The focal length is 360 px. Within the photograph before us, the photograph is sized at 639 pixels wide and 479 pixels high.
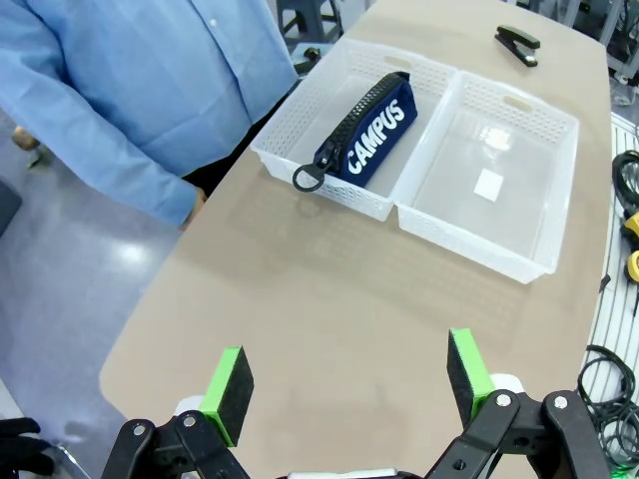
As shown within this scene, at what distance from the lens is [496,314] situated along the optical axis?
1.393 feet

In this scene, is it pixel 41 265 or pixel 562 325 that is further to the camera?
pixel 41 265

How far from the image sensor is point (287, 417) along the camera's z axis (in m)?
0.40

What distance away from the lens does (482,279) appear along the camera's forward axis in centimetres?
44.6

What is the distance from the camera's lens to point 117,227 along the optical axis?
67.42 inches

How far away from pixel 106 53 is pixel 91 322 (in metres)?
1.53

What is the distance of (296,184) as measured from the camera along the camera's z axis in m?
0.46

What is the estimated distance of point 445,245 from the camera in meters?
0.46

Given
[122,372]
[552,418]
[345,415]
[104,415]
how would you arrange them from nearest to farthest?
[552,418] → [345,415] → [122,372] → [104,415]

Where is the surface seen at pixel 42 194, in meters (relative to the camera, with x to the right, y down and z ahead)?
(-1.906, -0.355, 1.937)

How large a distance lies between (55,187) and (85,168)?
210.1 cm

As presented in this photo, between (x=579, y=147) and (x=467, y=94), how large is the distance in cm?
23.1

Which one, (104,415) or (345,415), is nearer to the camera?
(345,415)

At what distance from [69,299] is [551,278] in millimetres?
2008

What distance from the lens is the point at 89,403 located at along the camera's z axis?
133.5cm

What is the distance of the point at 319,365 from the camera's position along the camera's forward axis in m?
0.43

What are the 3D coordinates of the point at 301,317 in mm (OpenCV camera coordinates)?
(-26, 91, 455)
